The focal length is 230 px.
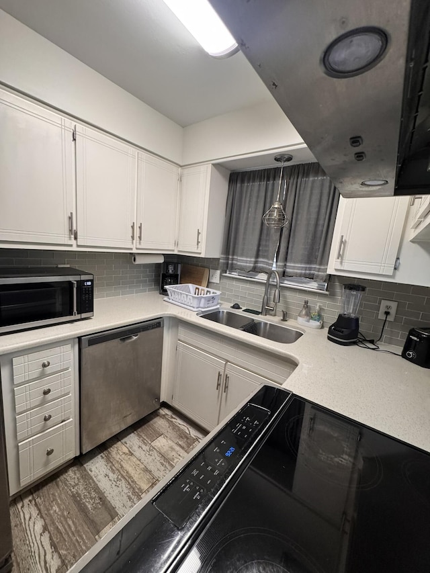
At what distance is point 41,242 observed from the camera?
144cm

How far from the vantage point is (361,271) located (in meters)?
1.40

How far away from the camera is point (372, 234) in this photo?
1.36 meters

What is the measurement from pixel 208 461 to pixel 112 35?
1968 mm

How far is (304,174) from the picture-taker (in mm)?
1848

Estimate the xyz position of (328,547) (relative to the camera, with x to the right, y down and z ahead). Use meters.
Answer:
(0.23, 0.52, 0.47)

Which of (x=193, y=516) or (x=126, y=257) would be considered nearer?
(x=193, y=516)

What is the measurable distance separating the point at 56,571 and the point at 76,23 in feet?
8.66

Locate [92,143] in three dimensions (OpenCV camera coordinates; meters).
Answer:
(-0.83, -0.97, 1.58)

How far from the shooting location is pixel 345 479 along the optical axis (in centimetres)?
63

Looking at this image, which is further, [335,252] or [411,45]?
[335,252]

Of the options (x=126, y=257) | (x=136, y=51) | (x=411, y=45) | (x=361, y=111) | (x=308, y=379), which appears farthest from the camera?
(x=126, y=257)

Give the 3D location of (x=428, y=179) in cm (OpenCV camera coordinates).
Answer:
(64, -32, 70)

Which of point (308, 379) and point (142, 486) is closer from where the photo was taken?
point (308, 379)

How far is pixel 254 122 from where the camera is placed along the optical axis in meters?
1.73

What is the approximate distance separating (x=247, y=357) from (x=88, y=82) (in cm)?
207

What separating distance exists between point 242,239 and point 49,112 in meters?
1.60

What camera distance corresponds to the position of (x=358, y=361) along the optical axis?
1.30 meters

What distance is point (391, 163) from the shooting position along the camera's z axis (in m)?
0.60

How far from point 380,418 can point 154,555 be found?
84cm

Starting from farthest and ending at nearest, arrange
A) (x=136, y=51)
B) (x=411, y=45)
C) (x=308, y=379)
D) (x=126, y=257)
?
(x=126, y=257), (x=136, y=51), (x=308, y=379), (x=411, y=45)

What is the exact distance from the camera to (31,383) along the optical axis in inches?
50.1

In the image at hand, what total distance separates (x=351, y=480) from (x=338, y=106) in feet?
2.90
